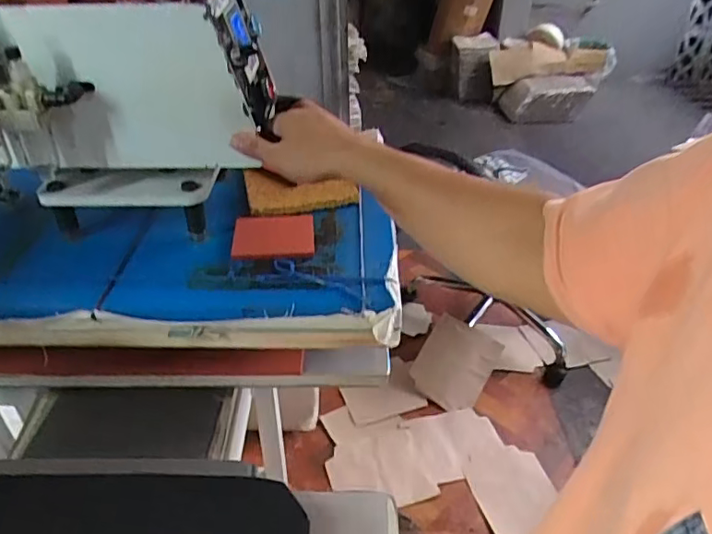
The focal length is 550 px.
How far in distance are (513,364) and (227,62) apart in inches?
64.77

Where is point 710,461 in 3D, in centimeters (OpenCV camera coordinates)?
(13.0, 7.1, 21.1)

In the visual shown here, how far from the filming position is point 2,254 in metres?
0.60

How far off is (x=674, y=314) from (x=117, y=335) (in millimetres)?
486

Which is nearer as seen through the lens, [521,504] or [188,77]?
[188,77]

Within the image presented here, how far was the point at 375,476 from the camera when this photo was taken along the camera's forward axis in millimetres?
1619

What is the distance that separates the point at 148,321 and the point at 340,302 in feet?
0.63

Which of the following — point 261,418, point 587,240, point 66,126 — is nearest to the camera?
point 587,240

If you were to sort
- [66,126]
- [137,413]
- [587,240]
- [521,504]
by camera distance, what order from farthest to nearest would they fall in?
[521,504], [137,413], [66,126], [587,240]

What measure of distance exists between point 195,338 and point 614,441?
38.8 cm

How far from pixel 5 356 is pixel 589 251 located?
628 mm

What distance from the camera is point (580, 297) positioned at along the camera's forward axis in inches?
14.86

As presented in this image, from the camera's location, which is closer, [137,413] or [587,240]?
[587,240]

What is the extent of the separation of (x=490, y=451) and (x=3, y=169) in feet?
4.86

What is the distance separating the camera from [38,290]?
0.56 metres

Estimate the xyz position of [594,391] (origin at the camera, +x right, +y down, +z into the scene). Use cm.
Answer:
(79.7, 41.7, 190.4)

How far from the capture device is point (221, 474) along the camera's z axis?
0.52m

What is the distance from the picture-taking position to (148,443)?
2.313ft

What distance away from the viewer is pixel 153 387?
0.67 m

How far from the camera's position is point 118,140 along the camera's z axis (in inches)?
21.91

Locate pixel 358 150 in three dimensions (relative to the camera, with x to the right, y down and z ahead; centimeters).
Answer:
(0.2, -10.6, 50.4)

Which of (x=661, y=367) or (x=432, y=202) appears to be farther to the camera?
(x=432, y=202)

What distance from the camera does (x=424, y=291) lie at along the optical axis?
220.1 cm
